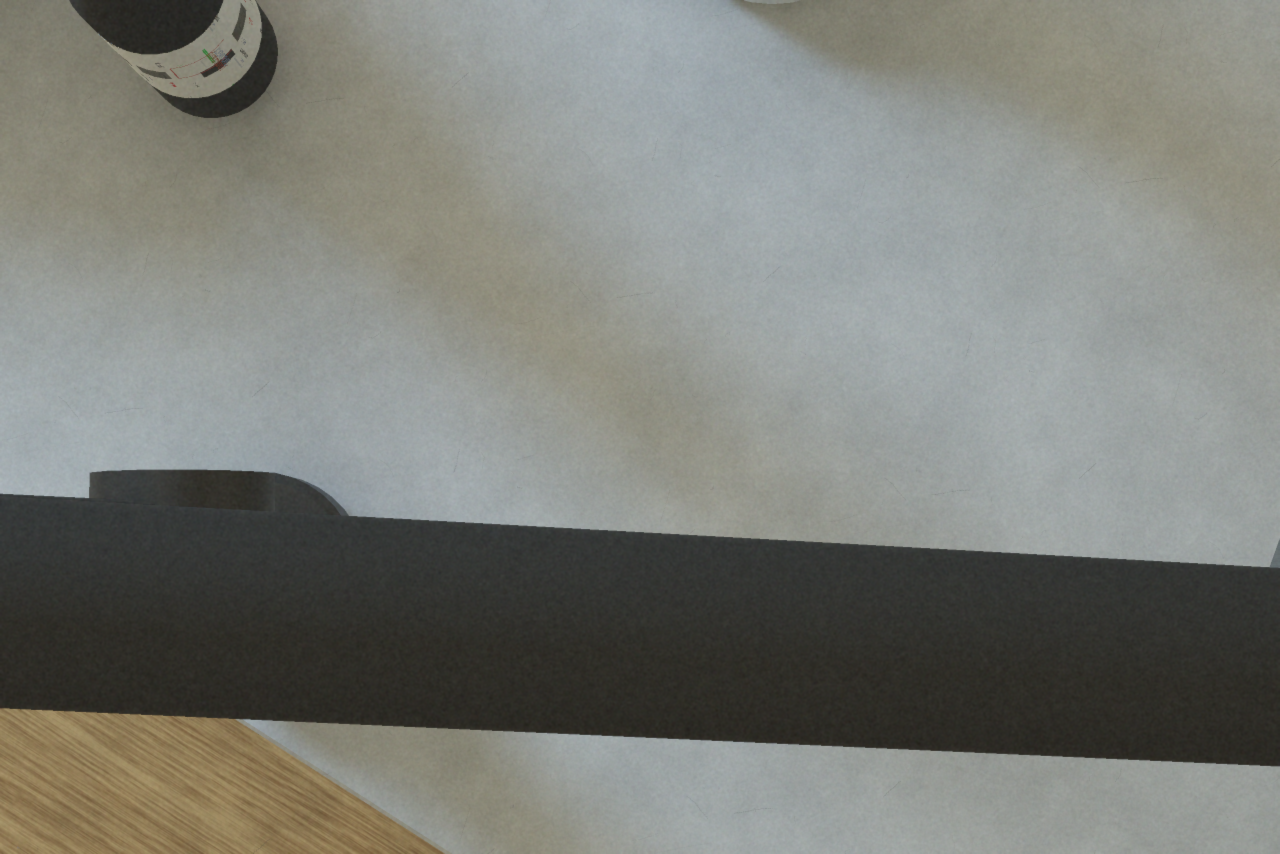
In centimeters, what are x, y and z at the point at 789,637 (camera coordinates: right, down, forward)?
(3.6, 5.1, 49.3)

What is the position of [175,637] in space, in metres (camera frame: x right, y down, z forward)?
(-0.109, 0.049, 0.477)

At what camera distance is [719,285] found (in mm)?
921

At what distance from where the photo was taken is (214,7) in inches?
31.69

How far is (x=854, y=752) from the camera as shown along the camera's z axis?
0.906 metres

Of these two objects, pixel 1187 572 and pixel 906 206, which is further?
pixel 906 206

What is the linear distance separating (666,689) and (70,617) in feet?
0.464

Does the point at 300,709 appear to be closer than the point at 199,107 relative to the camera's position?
Yes

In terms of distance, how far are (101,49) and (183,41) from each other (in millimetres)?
140

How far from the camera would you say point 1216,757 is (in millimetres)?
517

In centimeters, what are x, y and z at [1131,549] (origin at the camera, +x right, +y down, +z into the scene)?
(22.0, 5.5, 91.2)

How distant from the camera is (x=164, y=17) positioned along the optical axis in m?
0.781

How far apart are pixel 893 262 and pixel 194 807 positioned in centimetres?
94.6

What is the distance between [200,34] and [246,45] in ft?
0.188

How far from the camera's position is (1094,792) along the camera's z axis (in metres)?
0.905

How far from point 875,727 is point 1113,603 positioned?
67mm

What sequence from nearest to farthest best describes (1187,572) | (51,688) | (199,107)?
(51,688) < (1187,572) < (199,107)

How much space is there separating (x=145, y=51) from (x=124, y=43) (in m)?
0.011

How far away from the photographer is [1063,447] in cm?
91.5

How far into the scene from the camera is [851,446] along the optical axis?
0.915 meters

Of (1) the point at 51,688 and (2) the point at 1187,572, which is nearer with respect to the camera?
(1) the point at 51,688

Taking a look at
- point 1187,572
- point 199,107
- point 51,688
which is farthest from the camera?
point 199,107

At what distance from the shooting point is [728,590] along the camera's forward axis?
0.495 metres
